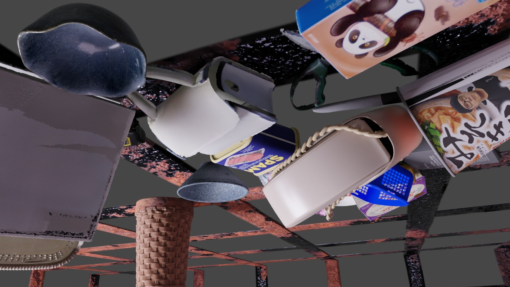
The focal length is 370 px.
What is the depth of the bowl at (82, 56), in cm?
34.2
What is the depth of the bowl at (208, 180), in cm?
71.1
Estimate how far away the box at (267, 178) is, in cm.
76.3
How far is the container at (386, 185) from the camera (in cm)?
64.0
